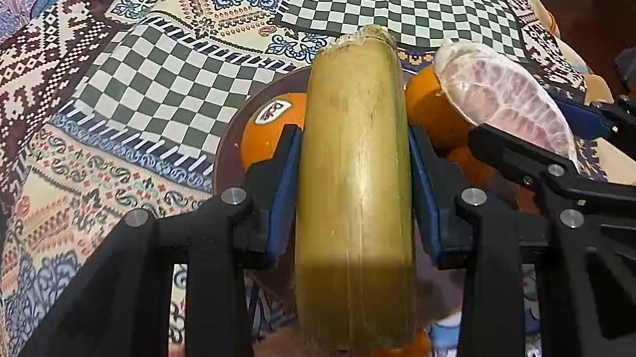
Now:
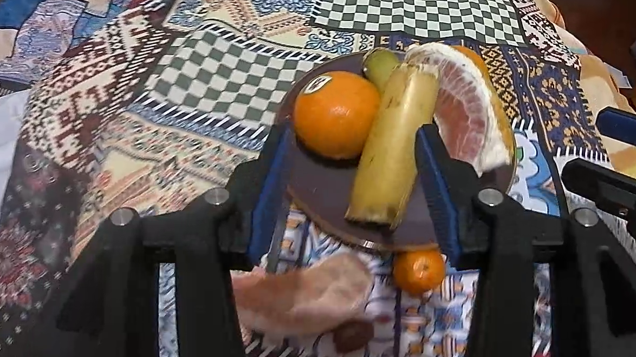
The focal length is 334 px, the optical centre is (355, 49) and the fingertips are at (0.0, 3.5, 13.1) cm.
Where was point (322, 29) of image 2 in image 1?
[289, 29]
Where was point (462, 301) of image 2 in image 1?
out of view
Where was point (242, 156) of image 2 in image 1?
[177, 194]
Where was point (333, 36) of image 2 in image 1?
[302, 39]
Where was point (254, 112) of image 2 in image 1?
[195, 134]
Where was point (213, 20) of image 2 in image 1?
[159, 12]
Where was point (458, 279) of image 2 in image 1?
[442, 355]
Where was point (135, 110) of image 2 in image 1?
[58, 123]
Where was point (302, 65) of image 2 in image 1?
[261, 75]
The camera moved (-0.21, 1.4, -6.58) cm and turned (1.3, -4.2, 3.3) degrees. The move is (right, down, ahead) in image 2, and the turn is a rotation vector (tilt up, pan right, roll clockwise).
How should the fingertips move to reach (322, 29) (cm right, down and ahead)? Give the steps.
In image 1: (289, 29)
Lens distortion: small
With the camera's turn undone = (289, 29) rotated by (-1.3, 4.2, -3.3) degrees = (313, 40)
Parallax in y = 40 - 29 = 11 px
Pixels from centre = 40 - 49 = -9 px
Depth = (focal length * move down - pixels from centre * move ahead) / parallax = (334 * 1.4 - (-9) * (-6.58)) / 11 = (467.6 - 59.22) / 11 = 408.38 / 11 = 37.1 cm
Right of the camera = (x - centre x) * depth / focal length = (322 - 355) * 37.1 / 334 = -3.7 cm
Down from the camera = (y - centre y) * depth / focal length = (29 - 49) * 37.1 / 334 = -2.2 cm
Offset = (right, down, depth) - fingertips = (-3.7, -2.2, 37.1) - (0.0, 3.5, 13.1) = (-3.7, -5.7, 24.0) cm
Would the fingertips close on that exact spot? no
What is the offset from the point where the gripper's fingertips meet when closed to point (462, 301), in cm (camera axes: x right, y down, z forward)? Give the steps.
In image 1: out of view, so can't triangulate
Depth: about 16.6 cm
Right of the camera: about 7.1 cm
Down from the camera: about 16.8 cm
Offset = (right, down, depth) - fingertips = (7.1, 16.8, 16.6) - (0.0, 3.5, 13.1) = (7.1, 13.3, 3.5) cm
Would the fingertips close on that exact spot? no
